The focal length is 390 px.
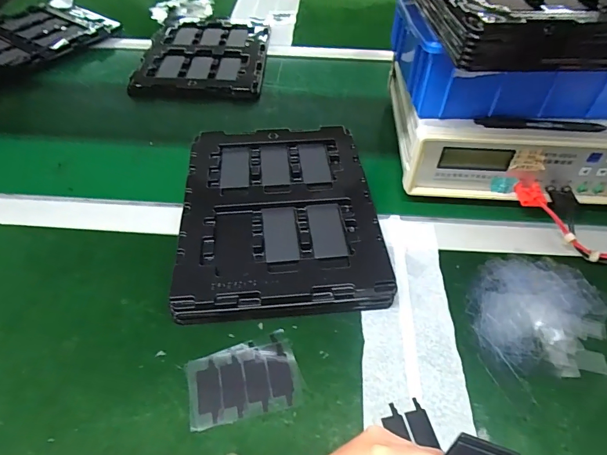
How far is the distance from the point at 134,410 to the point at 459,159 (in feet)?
1.378

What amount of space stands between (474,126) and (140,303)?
15.92 inches

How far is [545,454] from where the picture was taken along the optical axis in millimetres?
314

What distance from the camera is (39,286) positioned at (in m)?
0.394

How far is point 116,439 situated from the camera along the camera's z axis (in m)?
0.317

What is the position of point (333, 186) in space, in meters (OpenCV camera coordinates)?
(0.036, -0.050, 0.474)

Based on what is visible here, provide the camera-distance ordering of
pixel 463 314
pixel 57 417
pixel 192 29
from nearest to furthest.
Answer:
1. pixel 57 417
2. pixel 463 314
3. pixel 192 29

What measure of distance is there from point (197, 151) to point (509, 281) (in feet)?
1.335

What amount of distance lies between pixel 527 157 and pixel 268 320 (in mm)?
342

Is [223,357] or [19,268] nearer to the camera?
[223,357]

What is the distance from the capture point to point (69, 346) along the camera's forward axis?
355 millimetres

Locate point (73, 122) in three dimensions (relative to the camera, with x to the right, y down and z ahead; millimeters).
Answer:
(-412, -187, 699)

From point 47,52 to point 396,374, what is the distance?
0.793 metres

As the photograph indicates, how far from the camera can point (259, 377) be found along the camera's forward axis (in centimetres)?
35.2

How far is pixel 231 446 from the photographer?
31.4cm

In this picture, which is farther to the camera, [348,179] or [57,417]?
[348,179]

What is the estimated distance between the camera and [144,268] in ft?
1.362

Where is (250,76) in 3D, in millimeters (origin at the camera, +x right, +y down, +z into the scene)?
(-92, -260, 674)

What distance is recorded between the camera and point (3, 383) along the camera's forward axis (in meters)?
0.334

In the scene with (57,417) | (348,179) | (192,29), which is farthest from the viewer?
(192,29)

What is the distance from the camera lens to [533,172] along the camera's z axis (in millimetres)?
463

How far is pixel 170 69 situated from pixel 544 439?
719 millimetres

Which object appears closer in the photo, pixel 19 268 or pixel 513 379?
pixel 513 379
